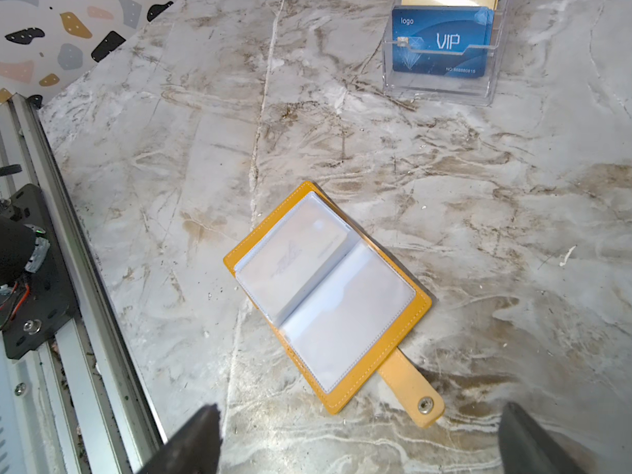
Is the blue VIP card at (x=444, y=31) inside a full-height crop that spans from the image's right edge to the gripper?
yes
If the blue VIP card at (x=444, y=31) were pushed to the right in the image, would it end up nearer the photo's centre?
no
